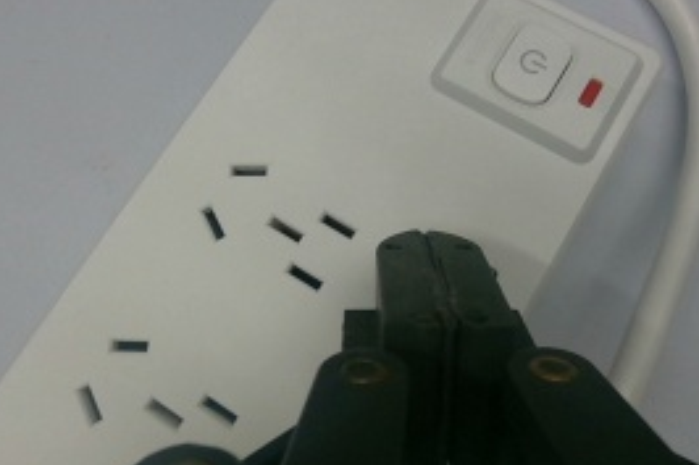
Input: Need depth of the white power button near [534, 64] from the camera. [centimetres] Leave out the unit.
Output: 12.1
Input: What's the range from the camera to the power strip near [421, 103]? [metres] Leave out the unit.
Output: 0.123
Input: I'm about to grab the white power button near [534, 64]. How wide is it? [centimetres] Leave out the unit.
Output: 1.2
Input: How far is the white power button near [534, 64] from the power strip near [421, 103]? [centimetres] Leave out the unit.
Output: 2.5
